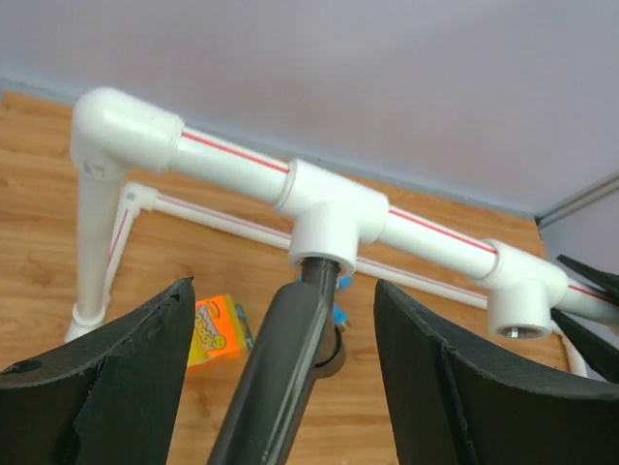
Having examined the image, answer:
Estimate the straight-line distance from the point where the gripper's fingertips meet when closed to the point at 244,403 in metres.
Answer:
0.05

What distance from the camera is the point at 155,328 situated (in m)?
0.10

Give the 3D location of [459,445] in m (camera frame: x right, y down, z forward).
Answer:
(0.027, 0.039, 0.077)

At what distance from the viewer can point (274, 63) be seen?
620 mm

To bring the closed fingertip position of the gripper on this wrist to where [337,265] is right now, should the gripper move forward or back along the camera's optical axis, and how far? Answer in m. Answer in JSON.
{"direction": "forward", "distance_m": 0.074}

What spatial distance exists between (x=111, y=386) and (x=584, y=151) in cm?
99.4

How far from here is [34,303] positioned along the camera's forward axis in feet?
1.59

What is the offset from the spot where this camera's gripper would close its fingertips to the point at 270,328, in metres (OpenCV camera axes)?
(-0.007, 0.021, 0.024)

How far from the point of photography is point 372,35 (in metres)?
0.59

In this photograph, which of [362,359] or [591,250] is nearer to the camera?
[362,359]

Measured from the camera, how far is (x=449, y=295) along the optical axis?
795 mm

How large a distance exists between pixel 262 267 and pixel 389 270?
0.758ft

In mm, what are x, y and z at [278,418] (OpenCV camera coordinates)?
(-12, 69, 154)

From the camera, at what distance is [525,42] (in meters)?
0.62

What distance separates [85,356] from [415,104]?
71.4cm

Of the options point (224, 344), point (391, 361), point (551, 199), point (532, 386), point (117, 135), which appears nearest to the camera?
point (532, 386)

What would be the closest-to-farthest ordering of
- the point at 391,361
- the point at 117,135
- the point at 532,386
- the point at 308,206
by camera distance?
the point at 532,386
the point at 391,361
the point at 117,135
the point at 308,206

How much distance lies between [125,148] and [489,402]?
188 mm

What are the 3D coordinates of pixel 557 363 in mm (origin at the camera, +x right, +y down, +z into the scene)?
(492, 261, 847)

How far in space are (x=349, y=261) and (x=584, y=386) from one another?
159 millimetres

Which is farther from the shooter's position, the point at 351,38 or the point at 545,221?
the point at 545,221

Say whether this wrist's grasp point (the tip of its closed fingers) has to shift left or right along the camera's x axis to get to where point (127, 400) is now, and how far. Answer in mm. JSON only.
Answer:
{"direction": "left", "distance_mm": 27}

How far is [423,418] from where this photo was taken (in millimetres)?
96

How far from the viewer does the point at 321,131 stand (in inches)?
29.83

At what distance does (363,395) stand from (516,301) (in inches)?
16.13

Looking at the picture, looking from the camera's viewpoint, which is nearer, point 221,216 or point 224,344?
point 224,344

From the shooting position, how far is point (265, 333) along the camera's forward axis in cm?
17.3
